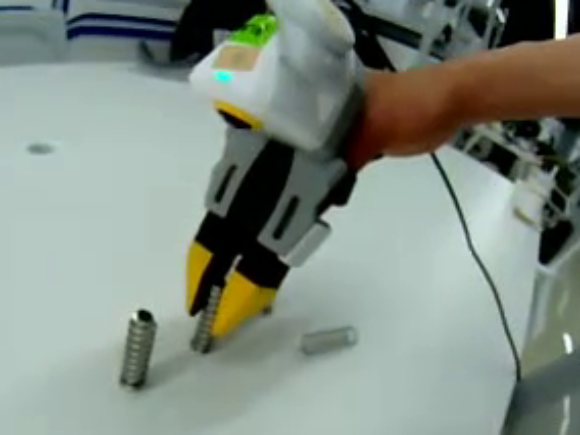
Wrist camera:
I'd like to know the distance between the small coiled spring located at (207, 323) and the surface at (150, 382). Tell me briefly. -> Just about 2.2 in.
whether the small coiled spring located at (207, 323) is farther from the viewer than the surface at (33, 170)
Answer yes or no. -> No
Which is the far one, the surface at (84, 1) or the surface at (150, 382)? Answer in a sentence. -> That's the surface at (84, 1).
Compare the depth of the surface at (382, 11) and the surface at (135, 364); which is closer to the camera? Answer in a sentence. -> The surface at (135, 364) is closest.
Guess how far the surface at (313, 221) is from the lens. Tell me briefly. -> Roughly 9.3 in.
In three-dimensional space, how far apart are the surface at (33, 170) and the surface at (382, 11)? Tell me briefly. -> Roughly 96.6 in.
Checking: how far is the surface at (37, 372) from my camera right now? Answer in a sentence. -> I'd estimate 8.5 in.
